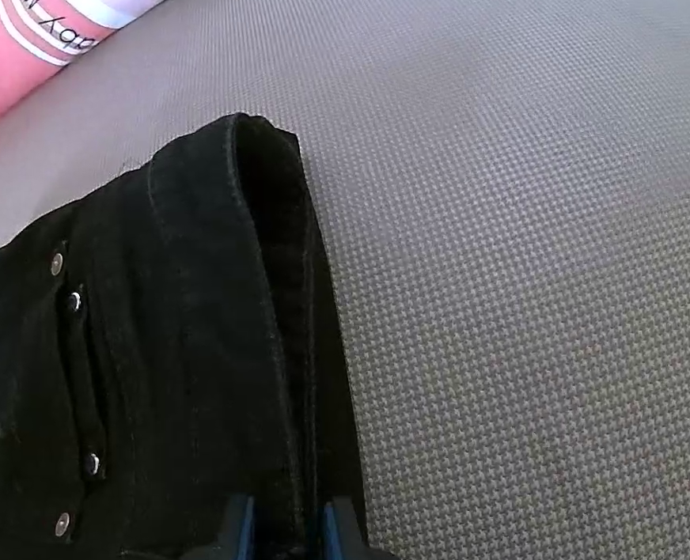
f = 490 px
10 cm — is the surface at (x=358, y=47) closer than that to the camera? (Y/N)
N
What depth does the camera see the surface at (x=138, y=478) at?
around 13 cm
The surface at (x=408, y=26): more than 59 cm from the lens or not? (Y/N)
N
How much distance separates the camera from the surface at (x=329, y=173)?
around 21 cm
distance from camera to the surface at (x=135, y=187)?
around 17 cm
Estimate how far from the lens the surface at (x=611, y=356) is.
around 13 cm
